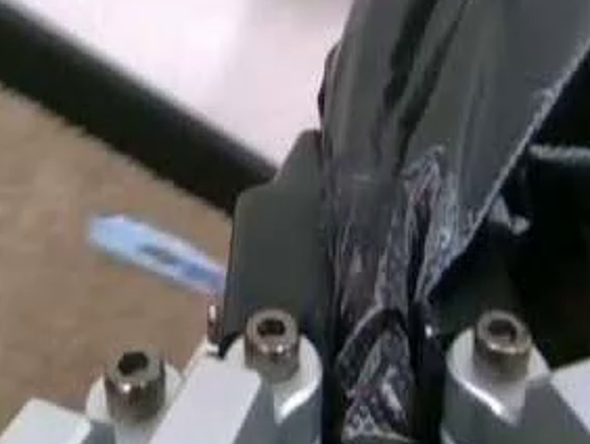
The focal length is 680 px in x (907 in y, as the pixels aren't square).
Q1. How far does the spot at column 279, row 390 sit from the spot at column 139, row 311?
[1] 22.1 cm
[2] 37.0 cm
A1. 2

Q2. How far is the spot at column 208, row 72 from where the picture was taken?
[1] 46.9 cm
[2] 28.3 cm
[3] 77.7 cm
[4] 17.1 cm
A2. 1

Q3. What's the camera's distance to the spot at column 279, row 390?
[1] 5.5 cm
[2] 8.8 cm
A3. 2

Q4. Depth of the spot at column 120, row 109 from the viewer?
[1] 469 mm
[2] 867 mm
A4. 1

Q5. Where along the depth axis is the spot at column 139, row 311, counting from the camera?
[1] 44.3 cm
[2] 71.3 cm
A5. 1

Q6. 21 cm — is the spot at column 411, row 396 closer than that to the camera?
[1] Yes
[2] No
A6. 1

